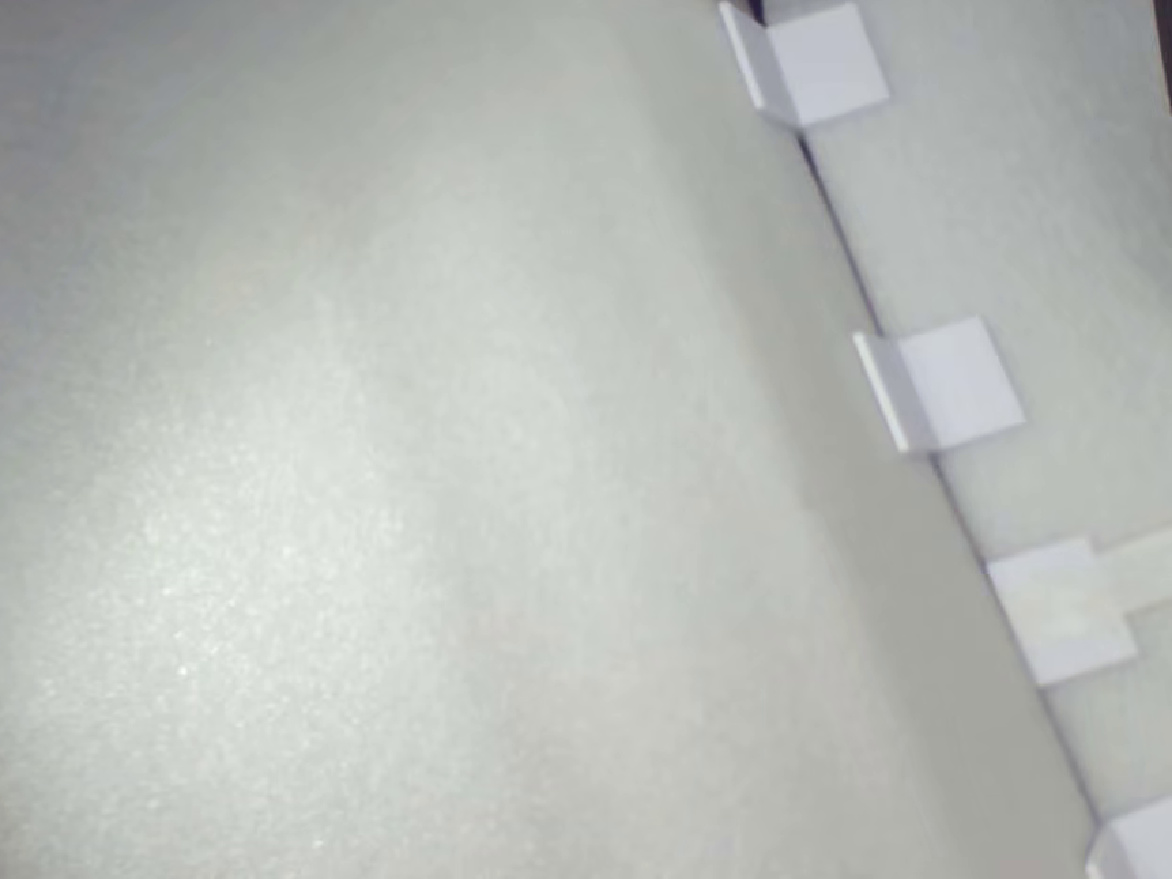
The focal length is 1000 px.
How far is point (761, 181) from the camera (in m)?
0.57
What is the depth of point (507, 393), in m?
0.40
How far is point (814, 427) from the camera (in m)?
0.50
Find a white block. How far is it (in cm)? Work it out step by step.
Location: (1054, 588)
Opposite edges: (1037, 550), (1089, 671)
Size in the image = sqrt((1089 - 1037)**2 + (671 - 550)**2) = 132 px
Real size ~ 7.0 cm
Distance from the camera = focal length * real size / size in the image = 1000 * 7.0 / 132 = 53.0 cm
